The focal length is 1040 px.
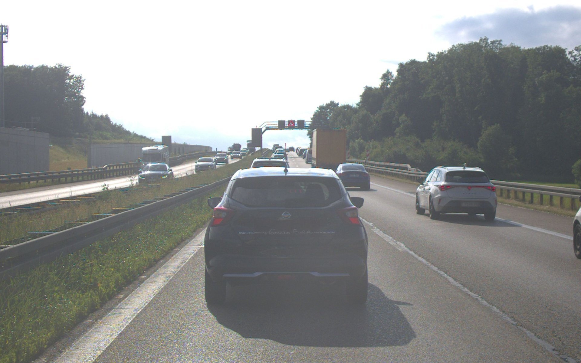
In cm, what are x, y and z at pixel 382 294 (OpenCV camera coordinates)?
(109, 135, 1208)

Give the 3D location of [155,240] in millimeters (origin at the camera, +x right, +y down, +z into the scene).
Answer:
(-2176, 1023, 16991)

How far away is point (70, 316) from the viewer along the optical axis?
932 centimetres

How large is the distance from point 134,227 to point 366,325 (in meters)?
7.42

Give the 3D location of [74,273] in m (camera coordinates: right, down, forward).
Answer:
(-2.02, 0.90, 9.79)

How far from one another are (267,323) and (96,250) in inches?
174

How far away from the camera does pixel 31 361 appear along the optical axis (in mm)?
7774

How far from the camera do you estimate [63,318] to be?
9192 mm

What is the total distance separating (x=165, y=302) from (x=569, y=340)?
4.39 m

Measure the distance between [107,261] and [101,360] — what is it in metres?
4.80

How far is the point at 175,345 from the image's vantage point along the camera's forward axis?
877 cm

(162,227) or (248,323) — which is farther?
(162,227)

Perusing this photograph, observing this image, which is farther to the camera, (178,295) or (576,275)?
(576,275)

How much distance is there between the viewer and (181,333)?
30.4 feet

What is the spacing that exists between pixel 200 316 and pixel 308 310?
114 cm

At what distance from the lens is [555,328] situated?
31.7ft

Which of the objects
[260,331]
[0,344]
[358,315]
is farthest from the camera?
[358,315]

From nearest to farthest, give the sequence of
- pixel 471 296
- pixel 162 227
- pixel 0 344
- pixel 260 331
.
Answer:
pixel 0 344 → pixel 260 331 → pixel 471 296 → pixel 162 227

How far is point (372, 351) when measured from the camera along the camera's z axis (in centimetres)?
841

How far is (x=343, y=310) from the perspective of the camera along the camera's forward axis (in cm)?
1072

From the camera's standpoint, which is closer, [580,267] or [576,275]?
[576,275]

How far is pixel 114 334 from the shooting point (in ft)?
30.4

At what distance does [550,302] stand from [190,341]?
4666mm
